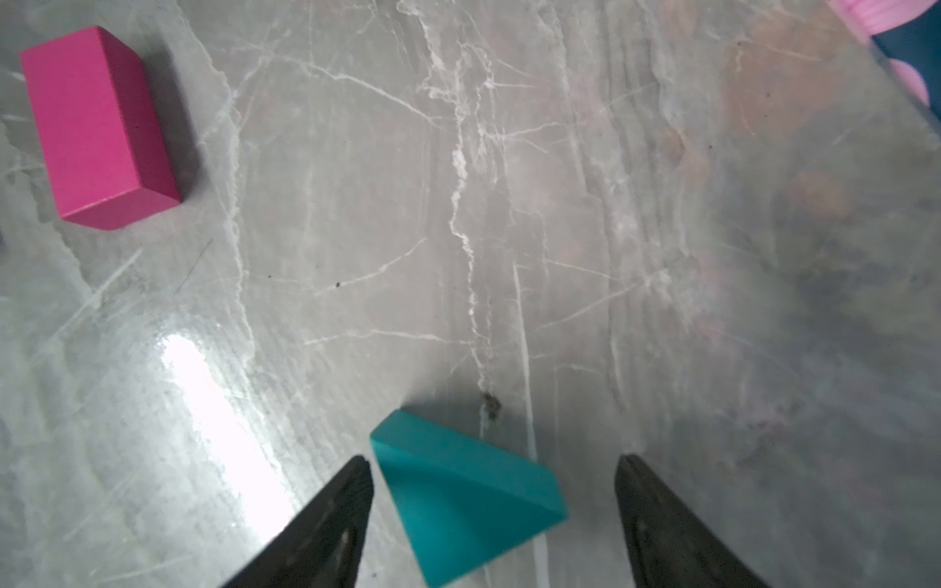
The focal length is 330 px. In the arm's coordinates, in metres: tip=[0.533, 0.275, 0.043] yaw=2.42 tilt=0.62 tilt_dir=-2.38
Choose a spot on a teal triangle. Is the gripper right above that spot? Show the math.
Teal triangle: pixel (459, 488)
Spot straight below the gripper: (494, 480)
Gap right in the picture ≈ -0.010 m
Gap up in the picture ≈ -0.001 m
Picture right, in the arm's axes = (cos(yaw), sin(yaw)) = (cos(2.42), sin(2.42)) = (-0.751, 0.661)
Picture up, in the arm's axes = (-sin(yaw), cos(yaw)) = (-0.661, -0.751)
Move = gap right * picture right + gap up * picture up = -0.010 * (-0.751, 0.661) + (-0.001) * (-0.661, -0.751) = (0.008, -0.006) m
Goal = tip + move = (0.533, 0.275) + (0.008, -0.006) = (0.541, 0.269) m
Distance to move = sqrt(0.008^2 + (-0.006)^2) = 0.010 m
Lined up (within 0.02 m)? 0.010 < 0.02, so yes
